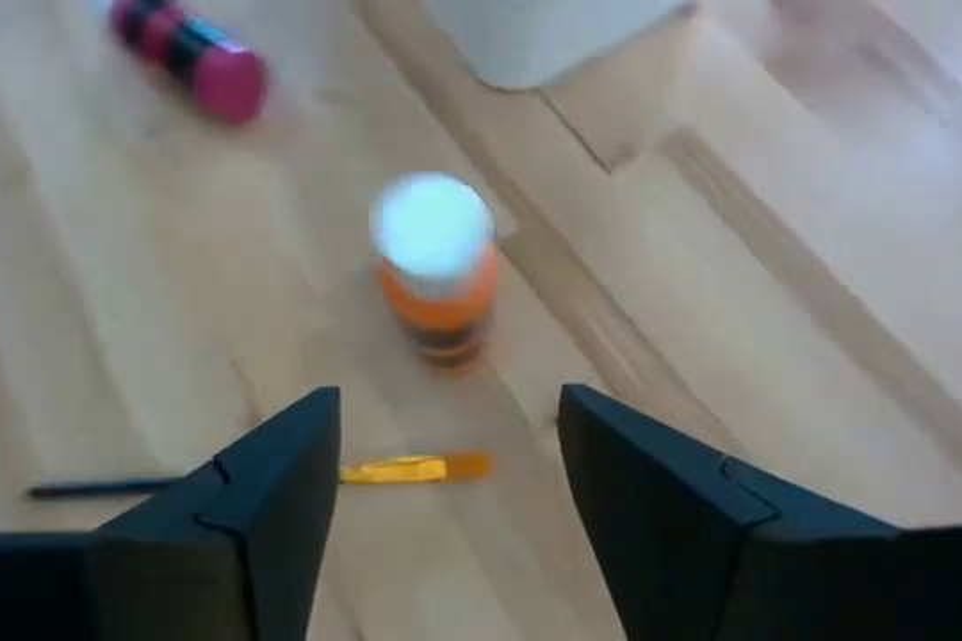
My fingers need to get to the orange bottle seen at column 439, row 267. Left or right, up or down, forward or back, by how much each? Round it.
left: 0 centimeters, then up: 2 centimeters, then forward: 4 centimeters
